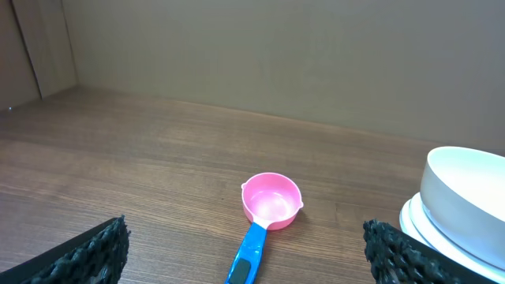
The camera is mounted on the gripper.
**Question:** How far to go forward till I'm level with the pink scoop at column 272, row 202?
**Answer:** Roughly 212 mm ahead of the tips.

**Question:** left or right for the pink scoop at column 272, row 202
**Answer:** The pink scoop at column 272, row 202? right.

**Question:** Estimate depth: the bowl at column 463, row 176.
**Answer:** It's about 344 mm away.

